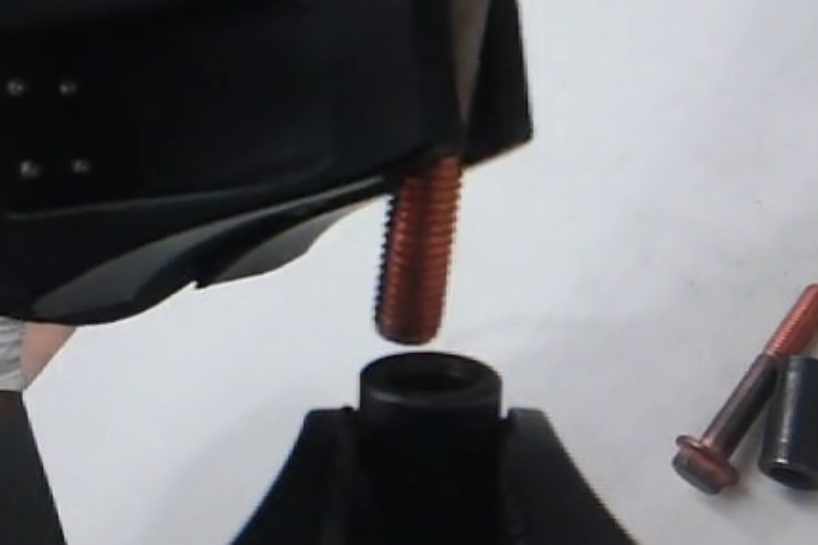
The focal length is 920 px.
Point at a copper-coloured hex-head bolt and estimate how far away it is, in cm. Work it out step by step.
Location: (703, 464)
Endpoints: (693, 483), (799, 296)
Size in pixels = √((799 − 693)² + (483 − 296)²) = 215 px
Actual size ≈ 6.9 cm
Depth = focal length × actual size / size in pixels = 920 × 6.9 / 215 = 29.5 cm
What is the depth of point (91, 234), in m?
0.114
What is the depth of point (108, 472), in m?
0.534
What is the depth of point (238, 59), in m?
0.108
